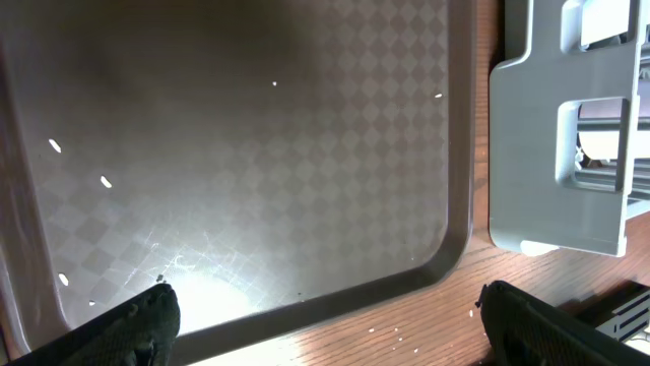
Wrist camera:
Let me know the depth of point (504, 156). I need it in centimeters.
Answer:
28.6 cm
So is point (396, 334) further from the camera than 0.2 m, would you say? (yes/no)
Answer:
yes
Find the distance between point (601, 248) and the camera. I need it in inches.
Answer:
9.1 in
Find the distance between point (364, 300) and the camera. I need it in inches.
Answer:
9.7 in
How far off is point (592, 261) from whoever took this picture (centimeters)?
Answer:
40.4 cm
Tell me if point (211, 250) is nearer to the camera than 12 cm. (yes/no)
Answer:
no
